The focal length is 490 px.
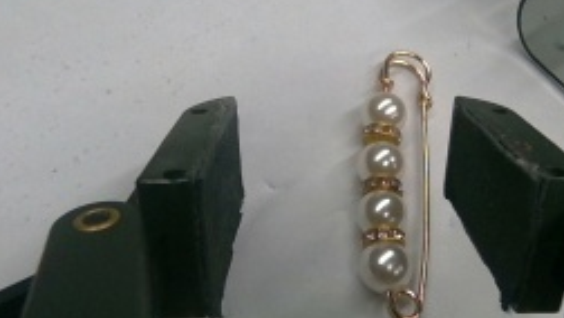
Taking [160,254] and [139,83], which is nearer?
[160,254]

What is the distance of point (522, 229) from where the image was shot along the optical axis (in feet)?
0.24

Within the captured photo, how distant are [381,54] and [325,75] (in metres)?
0.02

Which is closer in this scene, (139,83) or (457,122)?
(457,122)

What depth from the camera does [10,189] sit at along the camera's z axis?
0.12m

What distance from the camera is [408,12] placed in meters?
0.15

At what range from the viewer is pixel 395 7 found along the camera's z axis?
153 mm

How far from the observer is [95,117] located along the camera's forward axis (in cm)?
12.6

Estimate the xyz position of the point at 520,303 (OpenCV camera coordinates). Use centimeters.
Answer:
(3.8, 2.3, 7.4)

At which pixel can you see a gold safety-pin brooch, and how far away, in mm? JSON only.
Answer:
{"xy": [395, 182], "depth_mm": 120}

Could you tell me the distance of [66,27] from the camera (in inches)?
5.44

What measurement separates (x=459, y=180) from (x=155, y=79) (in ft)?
0.27

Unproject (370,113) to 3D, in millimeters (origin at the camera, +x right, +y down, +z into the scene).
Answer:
(24, -12, 128)

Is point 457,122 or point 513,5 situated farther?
point 513,5

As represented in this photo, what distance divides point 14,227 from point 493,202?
0.10 m

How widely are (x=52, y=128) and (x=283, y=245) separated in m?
0.06

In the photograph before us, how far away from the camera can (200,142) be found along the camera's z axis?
8.4 centimetres

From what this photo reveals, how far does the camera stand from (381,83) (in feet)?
0.45
